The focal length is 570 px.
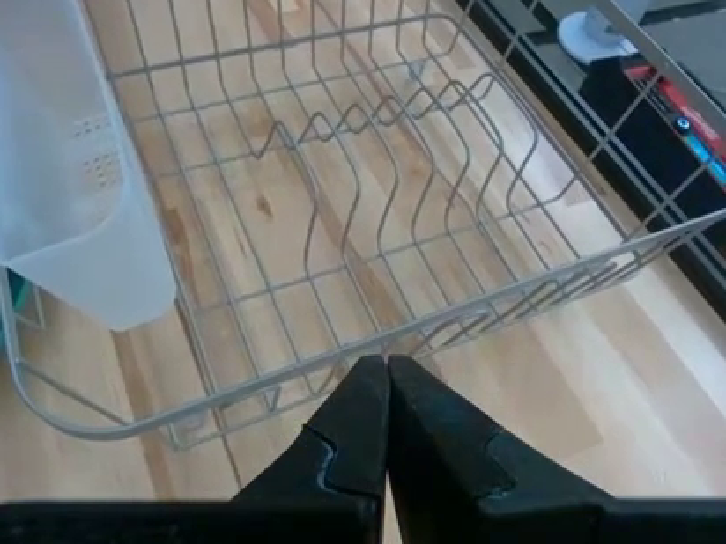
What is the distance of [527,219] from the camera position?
0.45 metres

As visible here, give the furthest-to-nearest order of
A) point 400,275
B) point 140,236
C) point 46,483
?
point 400,275, point 46,483, point 140,236

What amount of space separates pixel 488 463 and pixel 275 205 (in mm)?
382

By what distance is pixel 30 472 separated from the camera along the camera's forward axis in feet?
1.02

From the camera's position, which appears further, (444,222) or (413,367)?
(444,222)

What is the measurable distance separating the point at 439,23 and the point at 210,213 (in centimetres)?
32.0

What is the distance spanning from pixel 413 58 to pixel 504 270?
9.36 inches

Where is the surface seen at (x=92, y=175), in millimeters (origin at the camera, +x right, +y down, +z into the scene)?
(-178, -64, 372)

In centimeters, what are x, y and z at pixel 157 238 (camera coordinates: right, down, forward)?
(-9.9, -1.6, 27.3)

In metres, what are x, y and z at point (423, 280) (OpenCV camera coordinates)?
(0.043, 0.006, 0.410)

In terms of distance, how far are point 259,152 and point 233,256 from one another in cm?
9.8

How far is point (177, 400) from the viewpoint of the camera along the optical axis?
1.122ft

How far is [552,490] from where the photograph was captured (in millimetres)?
60

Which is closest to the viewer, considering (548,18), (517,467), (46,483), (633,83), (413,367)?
(517,467)

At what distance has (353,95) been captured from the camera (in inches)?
19.91

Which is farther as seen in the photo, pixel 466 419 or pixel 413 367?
pixel 413 367

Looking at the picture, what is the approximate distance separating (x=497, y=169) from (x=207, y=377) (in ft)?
0.93

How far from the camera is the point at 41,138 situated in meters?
0.34

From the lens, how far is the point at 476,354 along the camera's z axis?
38.6 cm

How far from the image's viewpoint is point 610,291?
0.43 meters

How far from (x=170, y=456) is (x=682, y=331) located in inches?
14.12

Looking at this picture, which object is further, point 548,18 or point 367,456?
point 548,18

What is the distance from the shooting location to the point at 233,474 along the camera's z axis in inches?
12.74
